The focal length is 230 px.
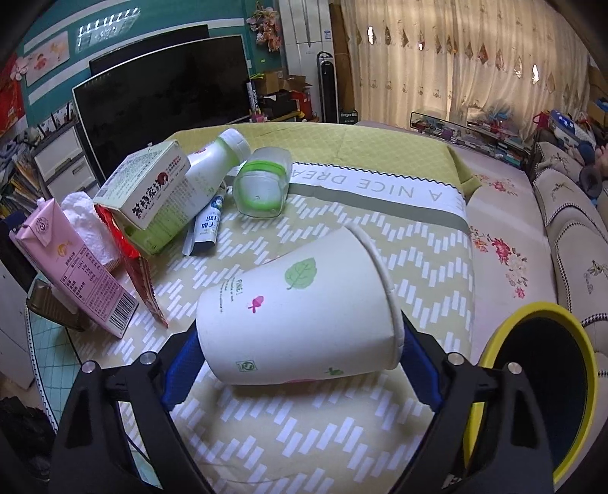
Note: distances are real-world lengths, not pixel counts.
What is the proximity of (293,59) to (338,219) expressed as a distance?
2.571 meters

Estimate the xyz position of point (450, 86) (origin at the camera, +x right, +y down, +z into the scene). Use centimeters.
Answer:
(157.6, -172.8, 164.1)

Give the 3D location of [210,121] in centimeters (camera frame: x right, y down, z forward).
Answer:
(-76.1, -106.7, 164.0)

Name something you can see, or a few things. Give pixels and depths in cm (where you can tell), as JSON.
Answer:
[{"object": "white paper cup", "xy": [304, 315], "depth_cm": 8.4}, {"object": "tube", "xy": [207, 224], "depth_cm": 19.6}, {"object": "yellow-rimmed bin", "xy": [540, 388]}, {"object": "clear jar", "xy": [264, 186]}, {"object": "green-white box", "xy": [152, 194], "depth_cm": 14.6}, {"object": "sofa", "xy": [578, 236]}]

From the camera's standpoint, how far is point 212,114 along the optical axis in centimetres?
161.2

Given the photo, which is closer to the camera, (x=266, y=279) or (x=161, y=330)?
(x=266, y=279)

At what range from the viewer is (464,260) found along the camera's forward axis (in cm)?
15.8

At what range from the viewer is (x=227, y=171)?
21.5 centimetres

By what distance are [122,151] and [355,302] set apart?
177.3 cm

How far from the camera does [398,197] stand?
0.219 m

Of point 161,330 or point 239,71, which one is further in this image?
point 239,71

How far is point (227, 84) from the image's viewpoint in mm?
1550

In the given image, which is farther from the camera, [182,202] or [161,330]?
[182,202]

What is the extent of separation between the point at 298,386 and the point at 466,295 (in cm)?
13.3

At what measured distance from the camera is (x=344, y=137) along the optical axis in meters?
0.311

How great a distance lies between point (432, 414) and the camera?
90mm

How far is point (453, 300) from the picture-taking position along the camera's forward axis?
0.450 ft

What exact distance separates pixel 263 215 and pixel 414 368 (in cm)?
18.1
